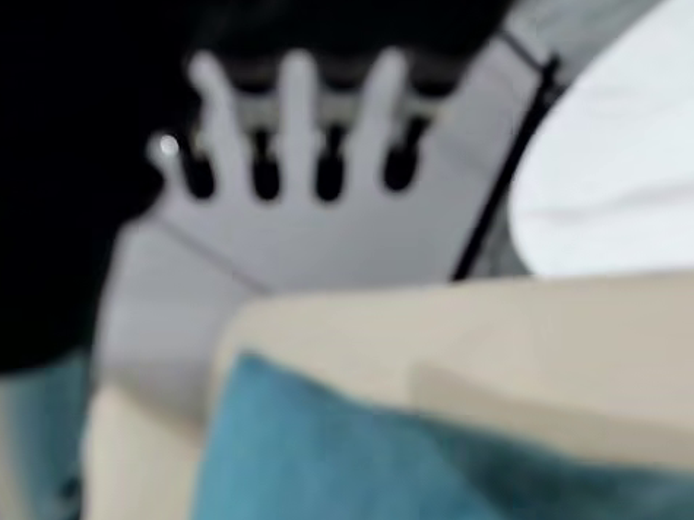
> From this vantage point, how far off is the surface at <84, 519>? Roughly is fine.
0.10 m
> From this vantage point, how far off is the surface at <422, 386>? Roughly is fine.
0.17 m
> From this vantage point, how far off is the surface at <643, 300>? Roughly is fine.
0.13 m
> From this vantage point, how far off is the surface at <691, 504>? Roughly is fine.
0.08 m
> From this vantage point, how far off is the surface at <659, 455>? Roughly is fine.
0.11 m
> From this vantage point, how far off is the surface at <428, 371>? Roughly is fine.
0.17 m
